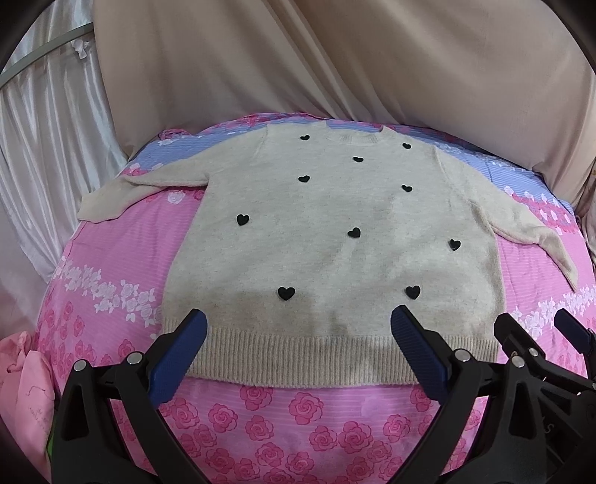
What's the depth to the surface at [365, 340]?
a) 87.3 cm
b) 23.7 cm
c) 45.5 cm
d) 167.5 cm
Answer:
b
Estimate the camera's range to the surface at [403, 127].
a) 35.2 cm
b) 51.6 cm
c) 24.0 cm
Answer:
b
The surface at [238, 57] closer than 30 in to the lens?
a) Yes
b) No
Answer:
a
